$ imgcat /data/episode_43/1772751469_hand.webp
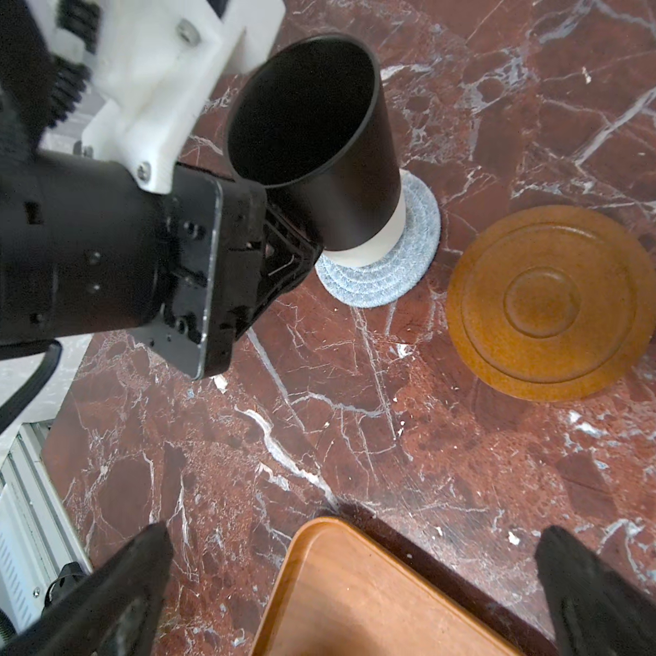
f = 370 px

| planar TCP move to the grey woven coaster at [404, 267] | 0.044 m to the right, 0.005 m up |
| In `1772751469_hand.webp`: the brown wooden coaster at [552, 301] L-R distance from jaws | 0.122 m to the right |
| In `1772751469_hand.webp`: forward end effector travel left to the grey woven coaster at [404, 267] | 0.195 m |
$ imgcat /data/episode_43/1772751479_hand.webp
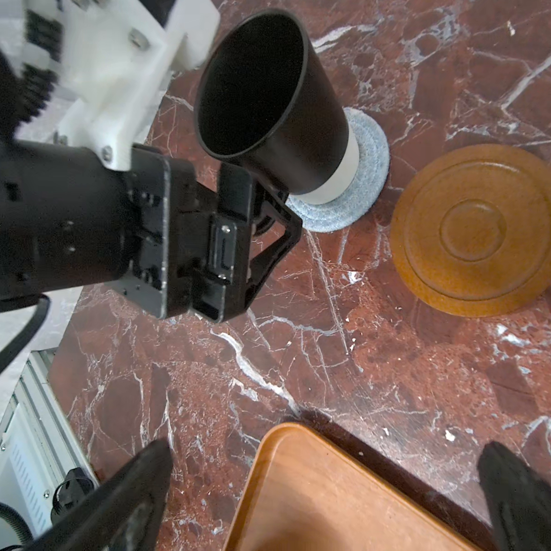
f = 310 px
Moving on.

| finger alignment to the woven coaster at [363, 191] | 0.038 m to the right, 0.032 m up |
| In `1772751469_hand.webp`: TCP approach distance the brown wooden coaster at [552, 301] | 0.138 m |
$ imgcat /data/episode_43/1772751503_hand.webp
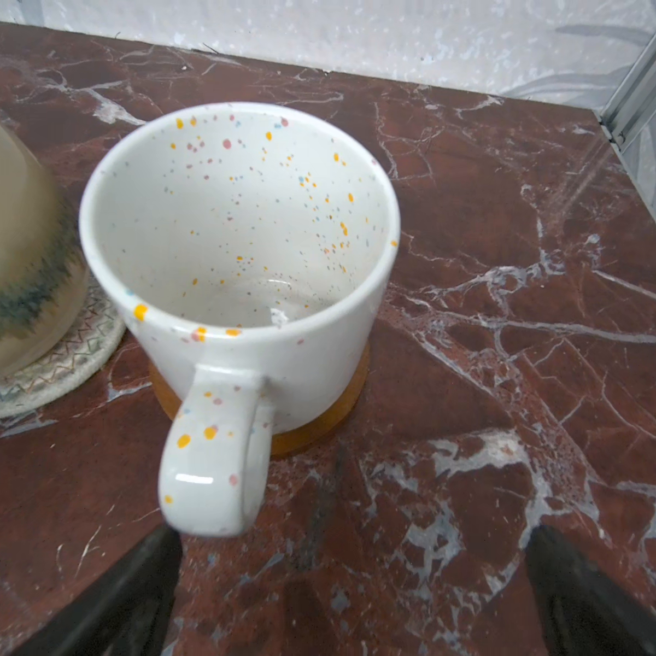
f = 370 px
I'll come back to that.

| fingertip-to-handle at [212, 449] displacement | 0.028 m to the left, 0.030 m up, 0.001 m back |
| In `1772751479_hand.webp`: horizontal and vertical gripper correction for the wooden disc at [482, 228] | 0.111 m to the right, 0.021 m up |
